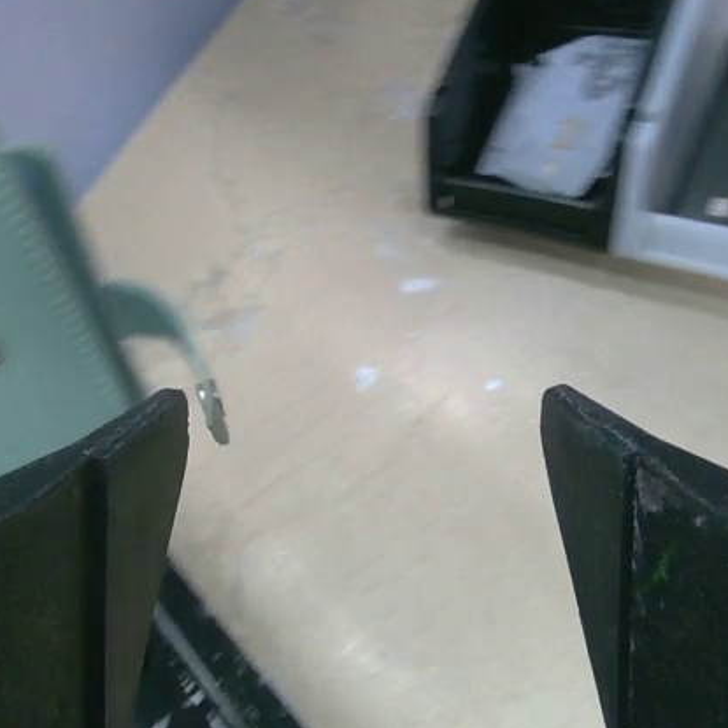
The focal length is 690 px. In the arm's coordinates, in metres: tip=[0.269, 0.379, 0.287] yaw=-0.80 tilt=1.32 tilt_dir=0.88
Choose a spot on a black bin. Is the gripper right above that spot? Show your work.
Black bin: pixel (471, 71)
Spot straight below the gripper: (558, 529)
Error right in the image: about -0.012 m
Error up in the image: about 0.267 m
Image right, in the arm's axes = (cos(yaw), sin(yaw)) = (cos(-0.80), sin(-0.80)) = (0.697, -0.717)
Image up, in the arm's axes = (-sin(yaw), cos(yaw)) = (0.717, 0.697)
Move = error right * image right + error up * image up = -0.012 * (0.697, -0.717) + 0.267 * (0.717, 0.697) = (0.183, 0.195) m
New position = tip + move = (0.269, 0.379) + (0.183, 0.195) = (0.452, 0.574) m
Distance to move = sqrt(0.183^2 + 0.195^2) = 0.267 m
Lined up (within 0.02 m)? 0.267 >= 0.02, so no
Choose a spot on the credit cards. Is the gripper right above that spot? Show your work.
Credit cards: pixel (558, 114)
Spot straight below the gripper: (558, 529)
Error right in the image: about 0.032 m
Error up in the image: about 0.253 m
Image right, in the arm's axes = (cos(yaw), sin(yaw)) = (cos(-0.80), sin(-0.80)) = (0.697, -0.717)
Image up, in the arm's axes = (-sin(yaw), cos(yaw)) = (0.717, 0.697)
Move = error right * image right + error up * image up = 0.032 * (0.697, -0.717) + 0.253 * (0.717, 0.697) = (0.204, 0.153) m
New position = tip + move = (0.269, 0.379) + (0.204, 0.153) = (0.473, 0.532) m
Distance to move = sqrt(0.204^2 + 0.153^2) = 0.255 m
Lined up (within 0.02 m)? 0.255 >= 0.02, so no
